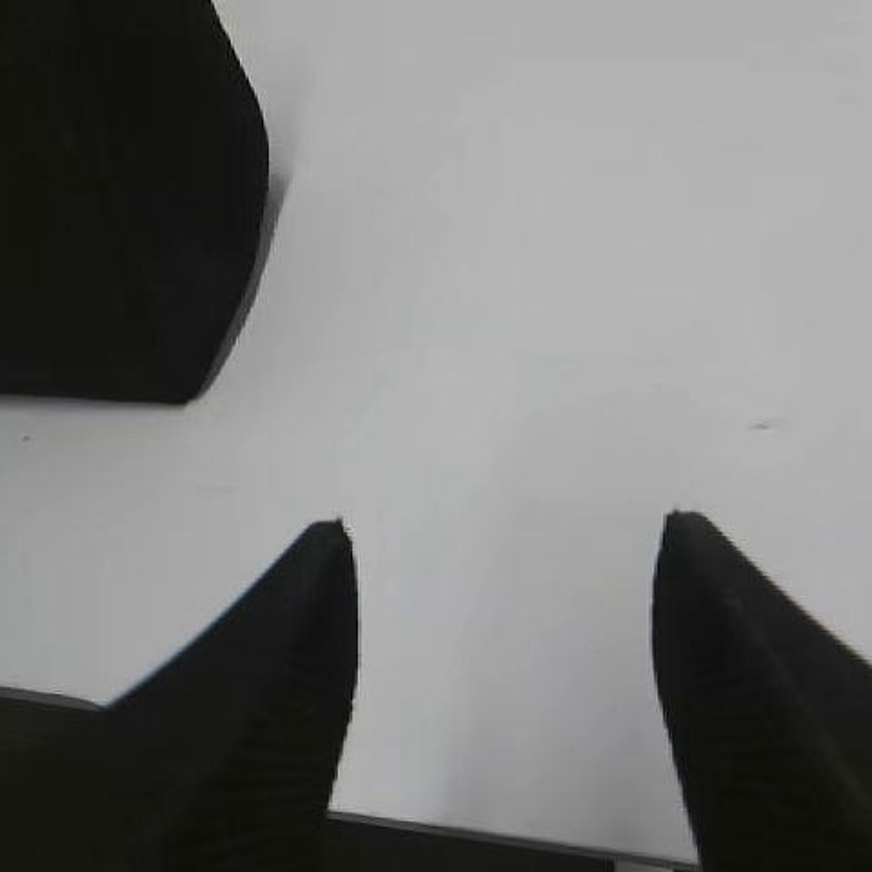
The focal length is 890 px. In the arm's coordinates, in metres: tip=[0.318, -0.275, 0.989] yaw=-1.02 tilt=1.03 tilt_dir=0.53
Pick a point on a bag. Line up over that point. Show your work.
Bag: pixel (89, 202)
Going straight down, the gripper lands at: (479, 842)
Offset right in the picture ≈ -0.139 m
Offset up in the picture ≈ 0.192 m
Picture right, in the arm's axes = (cos(yaw), sin(yaw)) = (cos(-1.02), sin(-1.02)) = (0.523, -0.852)
Picture up, in the arm's axes = (-sin(yaw), cos(yaw)) = (0.852, 0.523)
Move = offset right × picture right + offset up × picture up = -0.139 × (0.523, -0.852) + 0.192 × (0.852, 0.523) = (0.091, 0.219) m
New position = tip + move = (0.318, -0.275) + (0.091, 0.219) = (0.409, -0.056) m
Length of the move = √(0.091² + 0.219²) = 0.237 m
Lined up before the move (within 0.02 m)? 0.237 ≥ 0.02, so no
